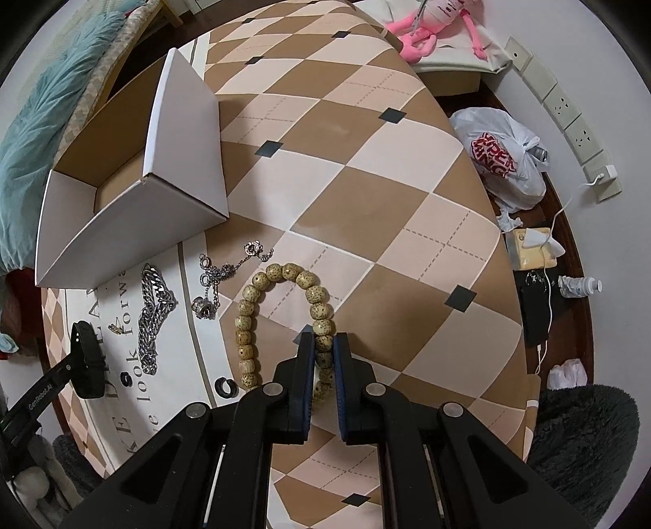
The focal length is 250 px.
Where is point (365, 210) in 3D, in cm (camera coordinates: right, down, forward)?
(2.3, -3.7, 13.4)

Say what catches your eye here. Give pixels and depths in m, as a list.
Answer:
- beads (285, 315): 0.137 m
- box (122, 171): 0.174 m

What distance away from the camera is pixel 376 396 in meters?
0.072

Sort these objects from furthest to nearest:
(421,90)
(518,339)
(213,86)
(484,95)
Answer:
1. (484,95)
2. (213,86)
3. (421,90)
4. (518,339)

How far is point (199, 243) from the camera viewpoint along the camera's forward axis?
15.0cm

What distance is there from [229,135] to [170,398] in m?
0.200

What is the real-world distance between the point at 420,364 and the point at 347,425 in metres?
0.073

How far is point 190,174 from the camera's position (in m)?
0.109

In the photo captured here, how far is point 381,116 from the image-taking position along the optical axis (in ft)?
0.448

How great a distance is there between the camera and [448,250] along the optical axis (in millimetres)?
124

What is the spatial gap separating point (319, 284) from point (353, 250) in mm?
26

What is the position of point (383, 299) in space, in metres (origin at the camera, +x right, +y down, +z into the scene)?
(0.032, 0.012, 0.129)

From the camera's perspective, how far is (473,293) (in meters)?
0.120

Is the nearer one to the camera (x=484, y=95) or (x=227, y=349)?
(x=227, y=349)

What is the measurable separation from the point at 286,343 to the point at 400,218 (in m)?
0.093

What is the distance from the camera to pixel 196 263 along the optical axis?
149 millimetres

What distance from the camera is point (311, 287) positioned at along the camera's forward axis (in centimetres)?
13.3

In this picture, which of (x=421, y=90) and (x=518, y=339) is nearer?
(x=518, y=339)
